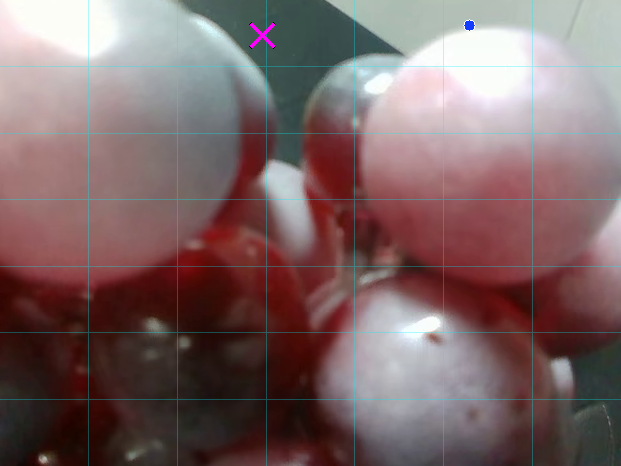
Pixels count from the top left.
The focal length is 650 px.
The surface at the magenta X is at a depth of 71.2 cm.
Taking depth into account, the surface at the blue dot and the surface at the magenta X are 22.0 cm apart.
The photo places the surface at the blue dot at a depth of 64.0 cm.
